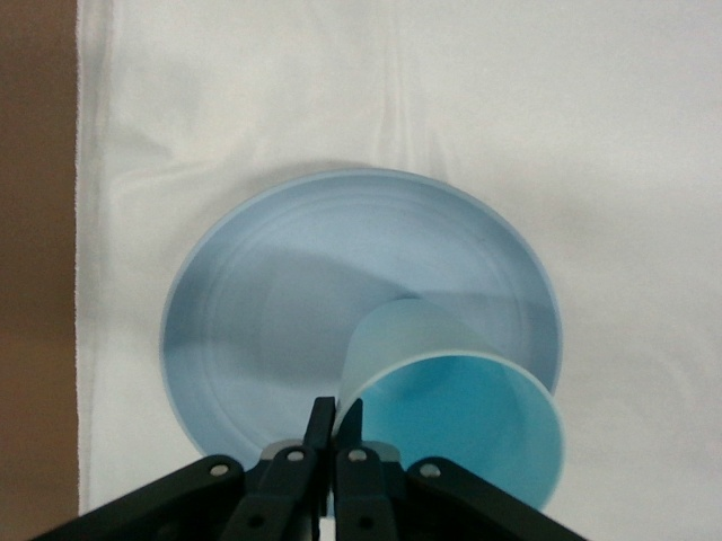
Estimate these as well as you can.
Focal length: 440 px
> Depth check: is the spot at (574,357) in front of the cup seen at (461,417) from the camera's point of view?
no
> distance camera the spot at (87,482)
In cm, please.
26.5 centimeters
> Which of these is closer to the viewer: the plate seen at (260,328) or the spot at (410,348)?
the spot at (410,348)
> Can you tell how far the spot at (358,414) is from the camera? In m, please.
0.148 meters
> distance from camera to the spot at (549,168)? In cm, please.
21.0 centimeters
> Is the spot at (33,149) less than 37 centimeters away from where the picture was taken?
yes
